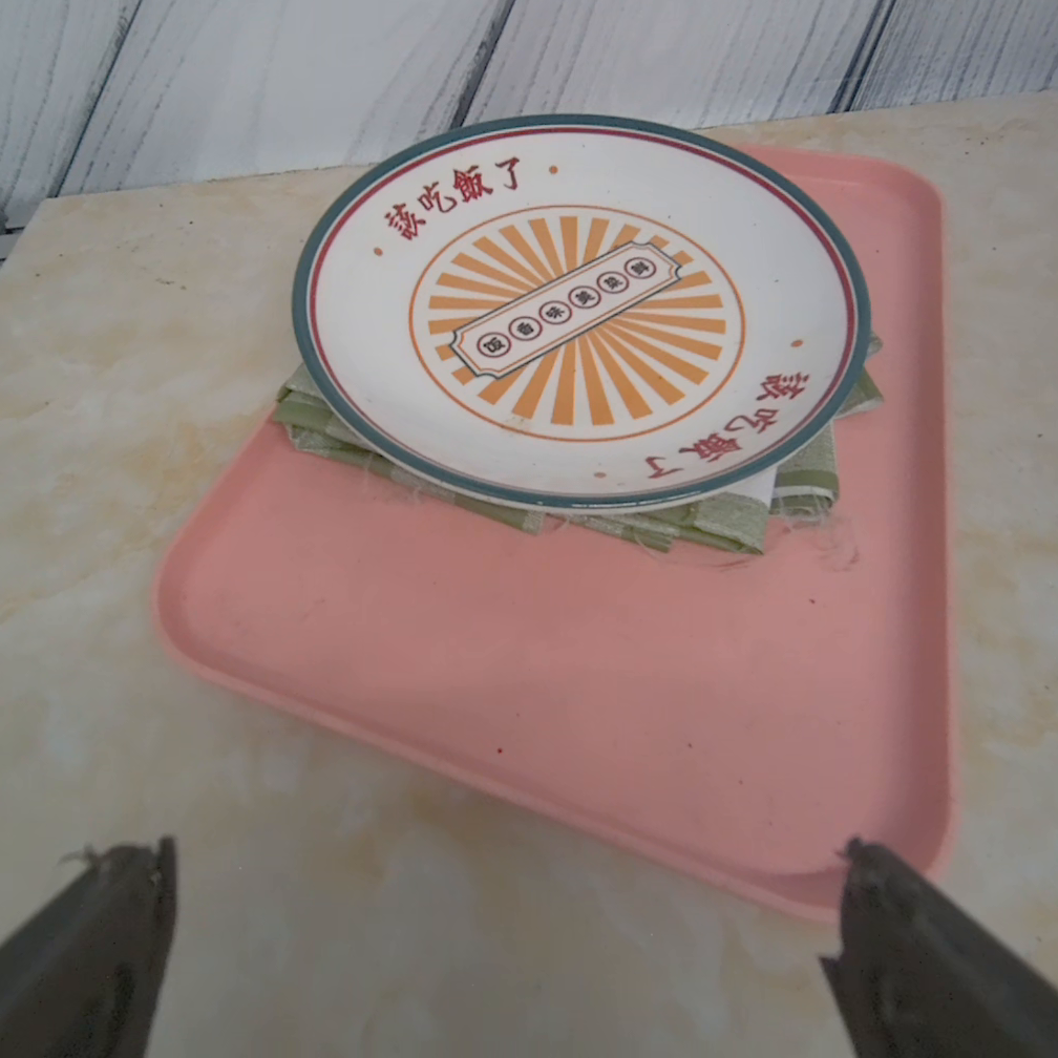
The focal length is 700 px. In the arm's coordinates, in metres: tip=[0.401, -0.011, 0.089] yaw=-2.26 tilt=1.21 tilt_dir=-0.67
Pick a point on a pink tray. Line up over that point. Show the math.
Pink tray: at (531, 671)
Spot straight below the gripper: (496, 972)
Offset right in the image ≈ 0.012 m
Offset up in the image ≈ 0.064 m
Image right, in the arm's axes = (cos(yaw), sin(yaw)) = (cos(-2.26), sin(-2.26)) = (-0.636, -0.772)
Image up, in the arm's axes = (-sin(yaw), cos(yaw)) = (0.772, -0.636)
Move = offset right × image right + offset up × image up = 0.012 × (-0.636, -0.772) + 0.064 × (0.772, -0.636) = (0.042, -0.050) m
New position = tip + move = (0.401, -0.011) + (0.042, -0.050) = (0.443, -0.061) m
Distance to move = √(0.042² + (-0.050)²) = 0.065 m
Lined up before the move (within 0.02 m)? 0.065 ≥ 0.02, so no
